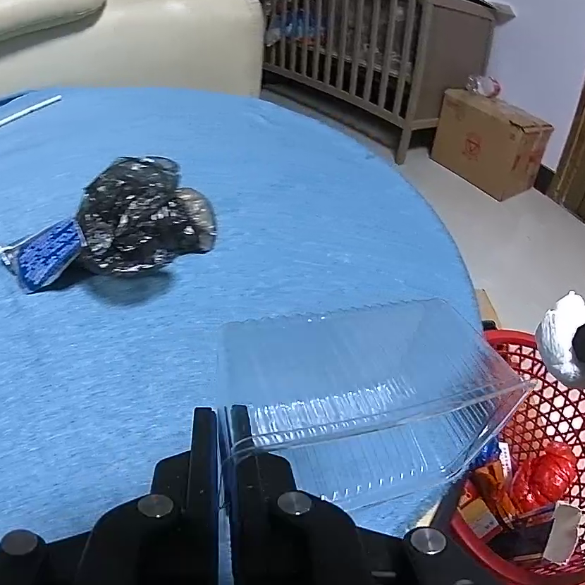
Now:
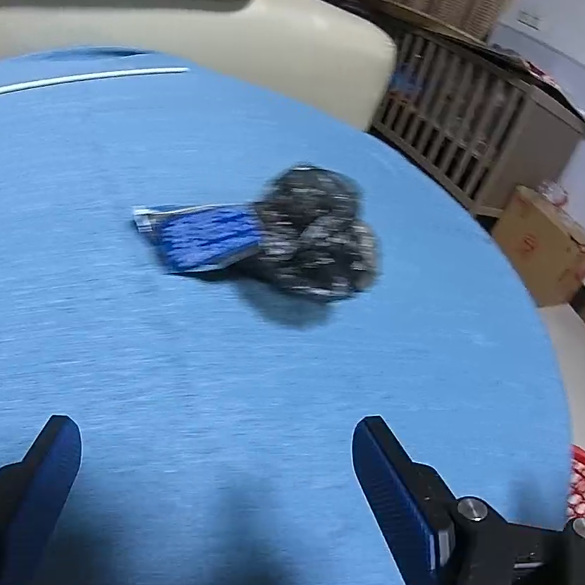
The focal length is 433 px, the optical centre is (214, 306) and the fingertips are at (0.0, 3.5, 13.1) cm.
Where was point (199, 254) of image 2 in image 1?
[42, 270]
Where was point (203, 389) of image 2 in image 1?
[58, 378]
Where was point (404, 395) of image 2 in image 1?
[253, 334]
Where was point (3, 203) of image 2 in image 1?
out of view
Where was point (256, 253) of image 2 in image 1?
[81, 254]
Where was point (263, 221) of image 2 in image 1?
[81, 225]
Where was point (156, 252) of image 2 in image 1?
[19, 279]
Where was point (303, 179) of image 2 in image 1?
[112, 174]
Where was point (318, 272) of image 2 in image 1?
[141, 250]
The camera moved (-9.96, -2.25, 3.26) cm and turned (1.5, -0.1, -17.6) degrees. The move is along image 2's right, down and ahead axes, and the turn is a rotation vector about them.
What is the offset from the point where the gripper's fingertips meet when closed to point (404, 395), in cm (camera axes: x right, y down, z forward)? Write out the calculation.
Match in image 1: (253, 334)
Lens distortion: too large to triangulate
Estimated depth ≈ 24.3 cm
Right of the camera ≈ 11.7 cm
Down from the camera ≈ 5.5 cm
Offset = (right, down, depth) - fingertips = (11.7, 5.5, 24.3) - (0.0, 3.5, 13.1) = (11.7, 2.0, 11.2) cm
Between the fingers? no
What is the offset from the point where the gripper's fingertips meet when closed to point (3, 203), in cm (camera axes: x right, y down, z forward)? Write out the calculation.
Match in image 1: out of view, so can't triangulate
Estimated depth ≈ 29.2 cm
Right of the camera ≈ -15.9 cm
Down from the camera ≈ -7.8 cm
Offset = (right, down, depth) - fingertips = (-15.9, -7.8, 29.2) - (0.0, 3.5, 13.1) = (-15.9, -11.3, 16.1) cm
Between the fingers? no
